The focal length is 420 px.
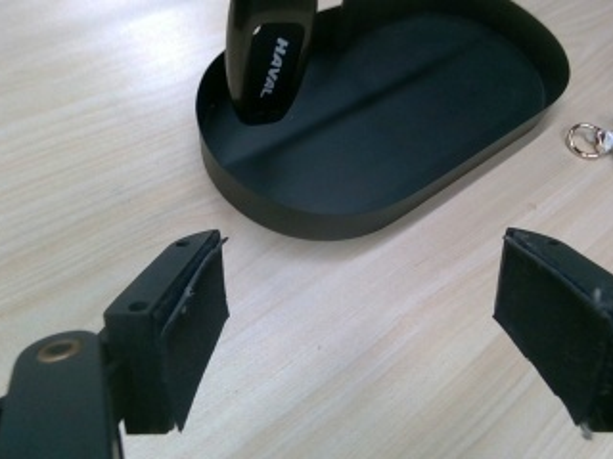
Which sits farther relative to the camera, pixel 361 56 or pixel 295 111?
pixel 361 56

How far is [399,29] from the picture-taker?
0.34 metres

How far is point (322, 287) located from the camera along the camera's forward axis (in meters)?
0.23

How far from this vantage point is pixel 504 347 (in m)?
0.22

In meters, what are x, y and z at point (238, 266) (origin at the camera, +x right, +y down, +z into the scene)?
(-0.036, 0.020, 0.226)

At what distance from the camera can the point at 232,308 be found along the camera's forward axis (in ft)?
0.70

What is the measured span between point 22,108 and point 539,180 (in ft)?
1.12

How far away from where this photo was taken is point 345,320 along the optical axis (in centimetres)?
21.8

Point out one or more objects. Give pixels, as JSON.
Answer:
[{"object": "tray", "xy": [347, 215]}]

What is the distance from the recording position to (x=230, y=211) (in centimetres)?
24.3

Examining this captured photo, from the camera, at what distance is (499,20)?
35.1cm

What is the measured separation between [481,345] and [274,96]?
0.563 feet

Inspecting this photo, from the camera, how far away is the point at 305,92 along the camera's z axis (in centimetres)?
29.6

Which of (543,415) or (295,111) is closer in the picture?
(543,415)

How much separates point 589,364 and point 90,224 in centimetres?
23.1

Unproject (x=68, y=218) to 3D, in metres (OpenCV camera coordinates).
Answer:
(-0.129, -0.006, 0.229)

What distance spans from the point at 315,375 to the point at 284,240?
0.08 meters

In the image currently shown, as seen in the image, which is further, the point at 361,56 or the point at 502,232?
the point at 361,56
